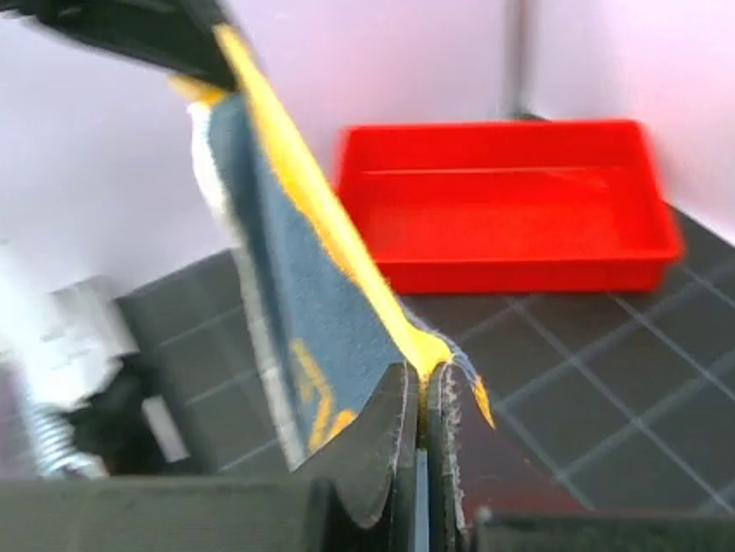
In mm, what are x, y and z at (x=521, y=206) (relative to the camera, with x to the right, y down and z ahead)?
(222, -99, 959)

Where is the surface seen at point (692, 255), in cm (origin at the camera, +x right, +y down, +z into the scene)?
(42.7, -2.8, 85.1)

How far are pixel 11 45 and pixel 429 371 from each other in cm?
77.9

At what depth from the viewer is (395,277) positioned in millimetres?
842

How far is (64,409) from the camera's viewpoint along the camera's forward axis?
616 millimetres

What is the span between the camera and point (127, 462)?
701 millimetres

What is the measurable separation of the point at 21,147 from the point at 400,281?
0.465 metres

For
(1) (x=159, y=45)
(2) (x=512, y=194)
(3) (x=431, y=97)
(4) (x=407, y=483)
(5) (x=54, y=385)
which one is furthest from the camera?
(3) (x=431, y=97)

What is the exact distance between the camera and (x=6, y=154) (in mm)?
821

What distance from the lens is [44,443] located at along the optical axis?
2.531 feet

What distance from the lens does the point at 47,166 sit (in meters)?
0.853

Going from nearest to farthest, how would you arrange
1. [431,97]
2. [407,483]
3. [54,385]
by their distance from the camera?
[407,483] → [54,385] → [431,97]

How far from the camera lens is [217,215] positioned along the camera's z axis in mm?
1012

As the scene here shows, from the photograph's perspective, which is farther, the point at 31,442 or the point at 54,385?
the point at 31,442

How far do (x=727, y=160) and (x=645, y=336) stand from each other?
0.870 ft

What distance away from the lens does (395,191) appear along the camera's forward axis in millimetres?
1016

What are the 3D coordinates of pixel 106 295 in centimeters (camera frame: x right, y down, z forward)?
(-34.8, 2.6, 94.5)

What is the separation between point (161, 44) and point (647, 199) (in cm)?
72.9

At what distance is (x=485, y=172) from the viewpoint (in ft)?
3.358

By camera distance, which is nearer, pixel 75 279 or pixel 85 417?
pixel 85 417

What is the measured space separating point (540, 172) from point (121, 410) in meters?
0.670

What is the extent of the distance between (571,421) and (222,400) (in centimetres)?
39.2
